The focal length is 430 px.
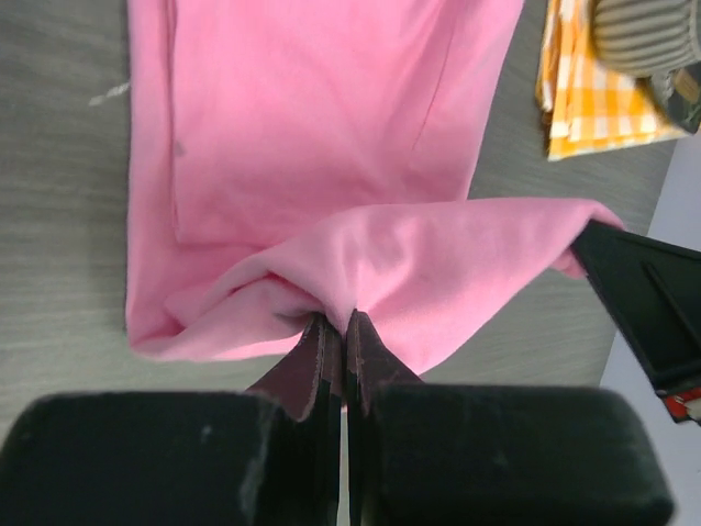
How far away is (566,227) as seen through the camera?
8.03 inches

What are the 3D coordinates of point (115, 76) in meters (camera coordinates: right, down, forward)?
(-0.097, -0.077, 0.177)

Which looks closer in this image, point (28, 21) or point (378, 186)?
point (28, 21)

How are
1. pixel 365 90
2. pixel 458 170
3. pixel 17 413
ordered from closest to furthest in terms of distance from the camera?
pixel 17 413, pixel 365 90, pixel 458 170

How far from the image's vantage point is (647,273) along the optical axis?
0.20 metres

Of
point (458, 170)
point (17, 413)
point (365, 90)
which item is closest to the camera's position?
point (17, 413)

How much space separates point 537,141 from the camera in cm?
37.6

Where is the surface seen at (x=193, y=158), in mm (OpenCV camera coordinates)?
(-72, -48, 198)

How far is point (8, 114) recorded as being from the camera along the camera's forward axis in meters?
0.16

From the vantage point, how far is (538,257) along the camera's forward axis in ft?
0.65

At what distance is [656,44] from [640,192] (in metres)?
0.26

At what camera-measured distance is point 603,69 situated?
0.40m

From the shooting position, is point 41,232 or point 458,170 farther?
point 458,170

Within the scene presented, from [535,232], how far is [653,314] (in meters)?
0.07

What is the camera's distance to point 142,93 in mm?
181

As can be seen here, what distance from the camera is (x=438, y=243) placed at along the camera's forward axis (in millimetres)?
176

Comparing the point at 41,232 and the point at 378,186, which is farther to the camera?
the point at 378,186

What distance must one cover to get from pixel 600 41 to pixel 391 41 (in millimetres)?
230

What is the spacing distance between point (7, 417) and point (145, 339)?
0.06 metres

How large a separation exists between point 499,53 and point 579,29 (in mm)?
146

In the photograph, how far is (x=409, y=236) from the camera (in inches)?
6.67

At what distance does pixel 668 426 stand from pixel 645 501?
0.76m

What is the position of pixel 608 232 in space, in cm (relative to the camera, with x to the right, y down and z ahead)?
(12.5, -1.5, 20.7)
